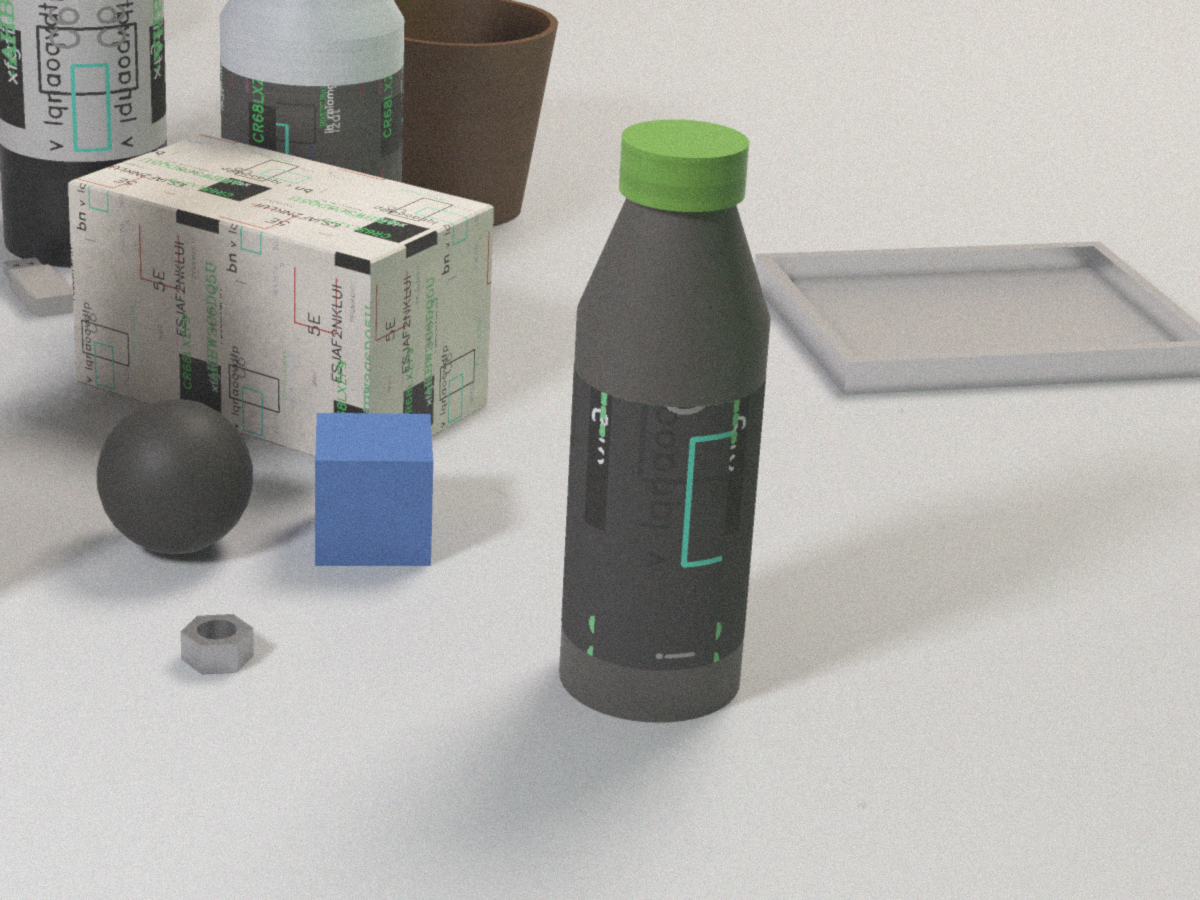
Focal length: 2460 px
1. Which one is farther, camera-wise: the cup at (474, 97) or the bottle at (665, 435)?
The cup
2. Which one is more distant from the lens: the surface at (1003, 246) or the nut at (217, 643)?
The surface at (1003, 246)
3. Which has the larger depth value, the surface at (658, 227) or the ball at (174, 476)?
The ball at (174, 476)
